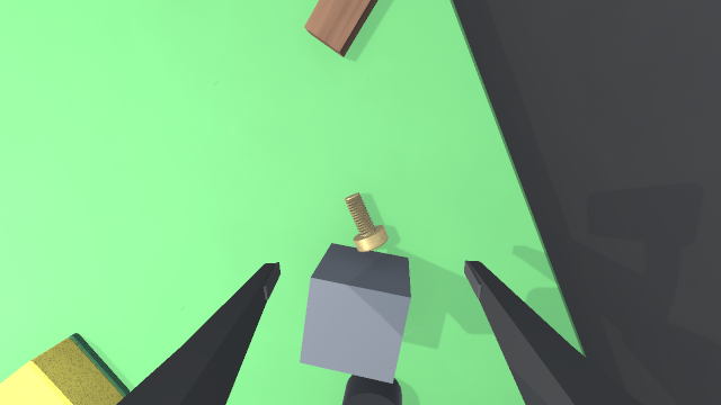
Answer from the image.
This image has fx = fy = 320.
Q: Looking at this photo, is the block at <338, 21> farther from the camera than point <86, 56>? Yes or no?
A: no
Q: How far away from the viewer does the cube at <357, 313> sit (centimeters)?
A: roughly 18 centimeters
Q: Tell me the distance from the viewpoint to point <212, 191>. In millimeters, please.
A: roughly 236 millimeters
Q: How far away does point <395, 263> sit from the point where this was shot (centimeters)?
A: roughly 21 centimeters
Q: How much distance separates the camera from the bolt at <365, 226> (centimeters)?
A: roughly 21 centimeters
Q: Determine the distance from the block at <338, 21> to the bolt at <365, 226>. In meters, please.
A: roughly 0.13 meters
